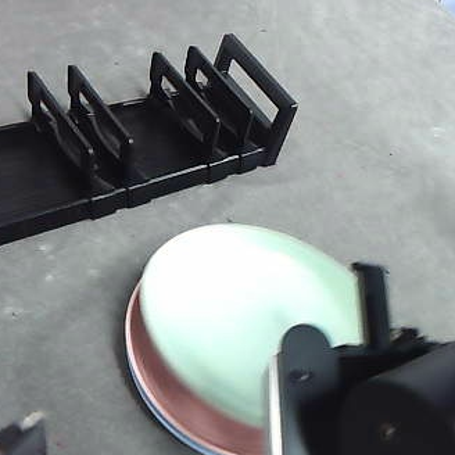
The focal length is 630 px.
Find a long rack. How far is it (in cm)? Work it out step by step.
Location: (47, 174)
Edge pixels: (31, 72), (77, 221)
Size in the image = √((77 − 31)² + (221 − 72)²) = 156 px
Real size ≈ 13.1 cm
Depth = focal length × real size / size in the image = 630 × 13.1 / 156 = 52.9 cm
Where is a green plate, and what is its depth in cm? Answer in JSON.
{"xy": [237, 312], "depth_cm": 49.8}
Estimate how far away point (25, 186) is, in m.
0.550
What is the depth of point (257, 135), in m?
0.650
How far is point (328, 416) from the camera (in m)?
0.255
